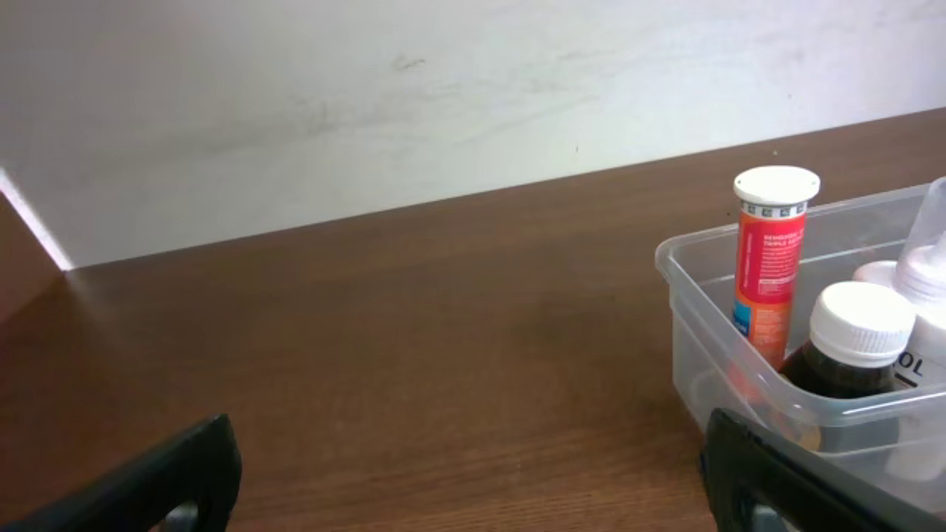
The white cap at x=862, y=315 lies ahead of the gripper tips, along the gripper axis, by 7.9 centimeters.
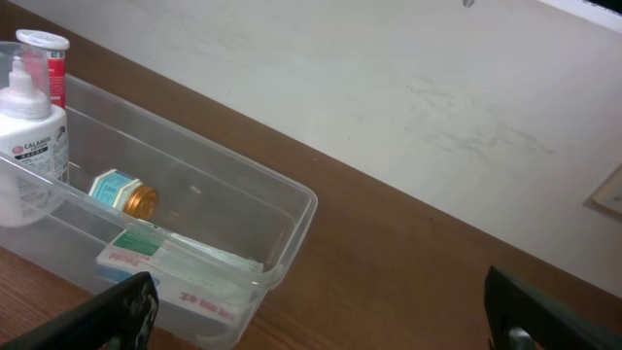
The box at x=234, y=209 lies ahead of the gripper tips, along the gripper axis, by 20.2 centimeters.
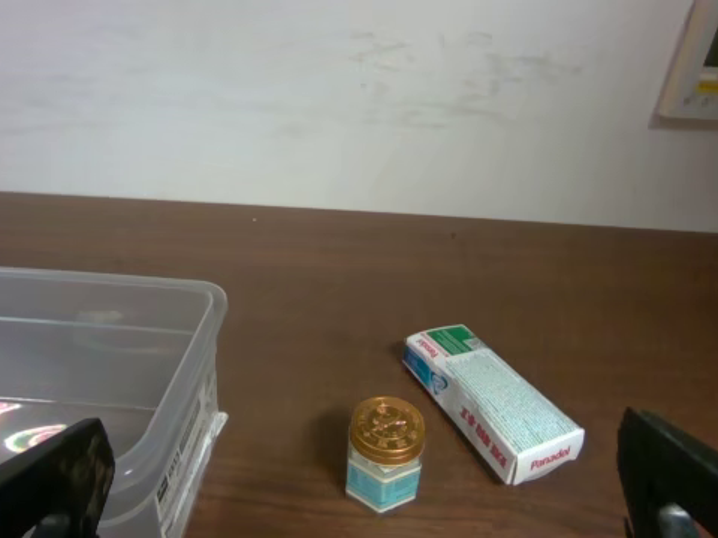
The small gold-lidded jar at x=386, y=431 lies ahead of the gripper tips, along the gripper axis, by 12.0 centimeters.
